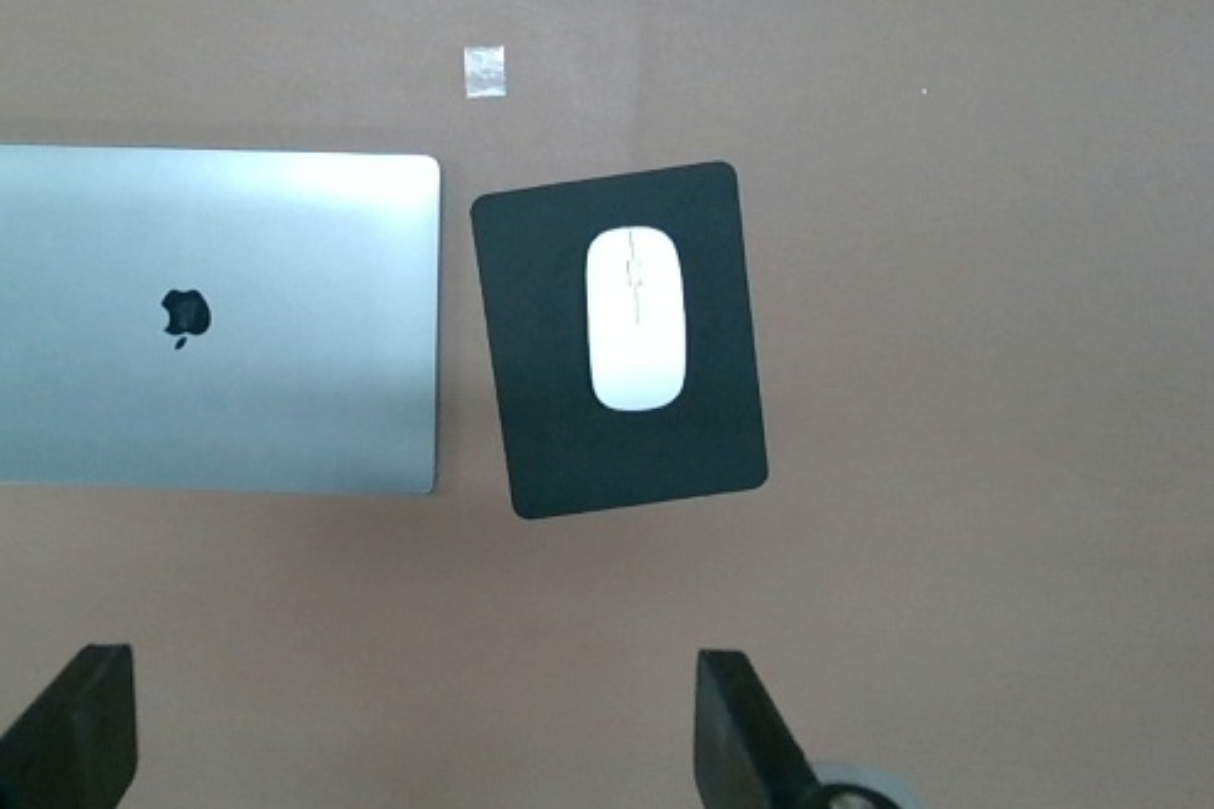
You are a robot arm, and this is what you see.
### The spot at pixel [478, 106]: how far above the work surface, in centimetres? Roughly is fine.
It's 0 centimetres up.

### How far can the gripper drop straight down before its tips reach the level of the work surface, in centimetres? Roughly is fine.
I'd estimate 43 centimetres.

